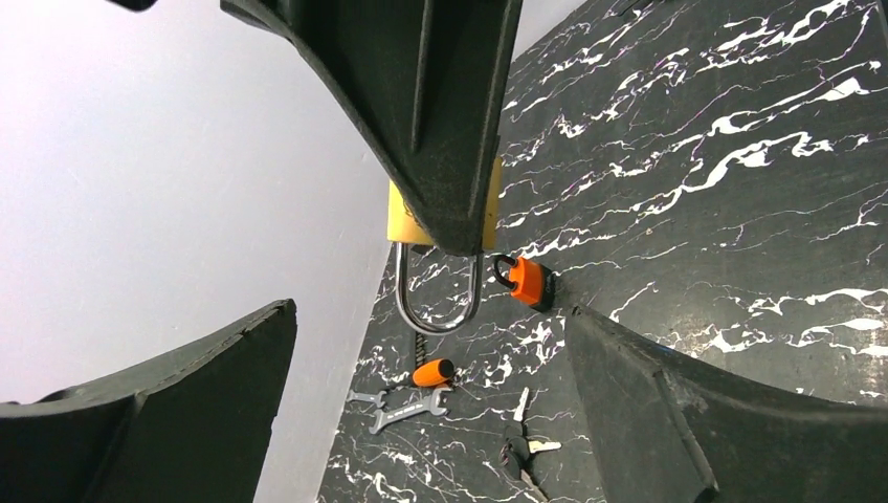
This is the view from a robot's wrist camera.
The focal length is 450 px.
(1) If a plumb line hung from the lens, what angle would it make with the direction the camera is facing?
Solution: 63 deg
